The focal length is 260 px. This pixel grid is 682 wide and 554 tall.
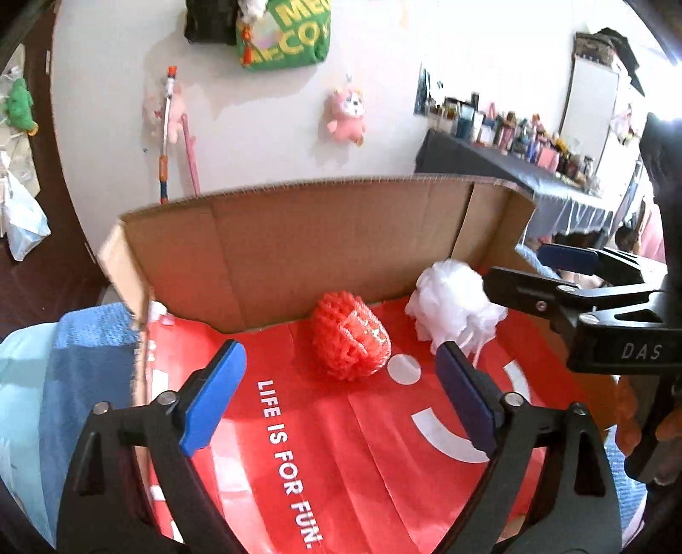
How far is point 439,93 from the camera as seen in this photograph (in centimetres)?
97.3

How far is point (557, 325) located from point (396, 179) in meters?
0.14

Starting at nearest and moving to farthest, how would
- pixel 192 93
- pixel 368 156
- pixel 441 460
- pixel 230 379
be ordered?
pixel 230 379 < pixel 441 460 < pixel 192 93 < pixel 368 156

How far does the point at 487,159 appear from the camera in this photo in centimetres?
78.4

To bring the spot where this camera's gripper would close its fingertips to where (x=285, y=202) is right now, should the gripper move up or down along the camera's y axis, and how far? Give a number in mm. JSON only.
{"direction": "up", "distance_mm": 79}

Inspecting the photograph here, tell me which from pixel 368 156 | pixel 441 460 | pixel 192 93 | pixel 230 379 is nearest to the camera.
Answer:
pixel 230 379

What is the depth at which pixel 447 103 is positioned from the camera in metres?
0.98

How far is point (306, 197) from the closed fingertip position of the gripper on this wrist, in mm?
91

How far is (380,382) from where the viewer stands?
0.664 feet

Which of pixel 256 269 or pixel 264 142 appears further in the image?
pixel 264 142

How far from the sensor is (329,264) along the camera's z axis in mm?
208

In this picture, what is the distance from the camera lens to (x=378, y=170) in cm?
119.1

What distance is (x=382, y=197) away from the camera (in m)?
0.18

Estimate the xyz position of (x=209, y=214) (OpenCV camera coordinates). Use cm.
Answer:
(-8.1, -3.6, 14.8)

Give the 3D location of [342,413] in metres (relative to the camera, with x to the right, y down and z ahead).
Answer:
(0.003, 0.107, 0.180)

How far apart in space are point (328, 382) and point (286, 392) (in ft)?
0.11

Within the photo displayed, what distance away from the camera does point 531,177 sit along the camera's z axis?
743 mm

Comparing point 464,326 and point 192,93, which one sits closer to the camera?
point 464,326

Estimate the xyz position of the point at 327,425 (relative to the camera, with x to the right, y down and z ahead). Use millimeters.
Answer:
(-8, 114, 172)

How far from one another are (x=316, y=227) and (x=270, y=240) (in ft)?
0.11

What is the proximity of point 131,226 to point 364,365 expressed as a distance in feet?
0.61

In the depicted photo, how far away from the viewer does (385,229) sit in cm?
20.4

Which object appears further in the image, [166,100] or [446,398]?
[166,100]

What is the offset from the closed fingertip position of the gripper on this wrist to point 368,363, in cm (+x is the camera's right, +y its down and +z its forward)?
(2.1, 2.9, 4.5)

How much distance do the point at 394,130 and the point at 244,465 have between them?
49.55 inches

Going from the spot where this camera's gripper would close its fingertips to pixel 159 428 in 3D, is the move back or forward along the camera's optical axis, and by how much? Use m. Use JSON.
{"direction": "back", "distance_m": 0.078}

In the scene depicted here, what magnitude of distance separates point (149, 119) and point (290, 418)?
113.2 centimetres
